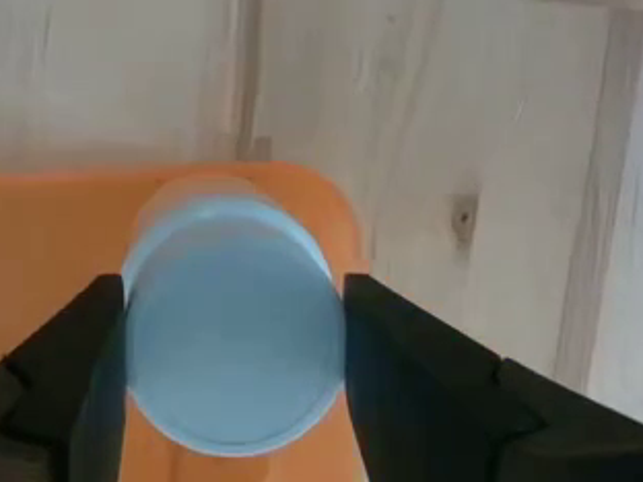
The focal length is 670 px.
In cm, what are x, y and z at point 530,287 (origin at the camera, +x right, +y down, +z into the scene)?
(6.4, 1.4, 23.1)

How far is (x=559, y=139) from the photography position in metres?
0.22

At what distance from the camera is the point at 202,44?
193 mm

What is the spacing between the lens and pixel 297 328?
0.365 feet

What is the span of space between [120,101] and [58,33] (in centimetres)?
2.7

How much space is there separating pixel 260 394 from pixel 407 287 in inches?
4.55

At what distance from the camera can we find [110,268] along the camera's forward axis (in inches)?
7.79

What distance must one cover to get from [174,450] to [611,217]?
0.16 metres

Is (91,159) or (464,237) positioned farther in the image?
(464,237)

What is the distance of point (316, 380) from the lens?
113 millimetres

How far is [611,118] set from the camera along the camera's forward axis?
8.91 inches

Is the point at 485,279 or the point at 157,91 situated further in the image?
the point at 485,279

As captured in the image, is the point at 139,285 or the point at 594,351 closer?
the point at 139,285

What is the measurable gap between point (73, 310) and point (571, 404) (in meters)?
0.06

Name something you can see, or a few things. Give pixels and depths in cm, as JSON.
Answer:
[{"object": "small white capped pill bottle", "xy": [229, 336], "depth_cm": 10.9}]

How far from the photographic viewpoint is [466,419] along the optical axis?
70 millimetres

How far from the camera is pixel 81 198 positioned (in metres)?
0.19

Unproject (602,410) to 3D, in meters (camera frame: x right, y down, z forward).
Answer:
(0.026, 0.016, 0.072)
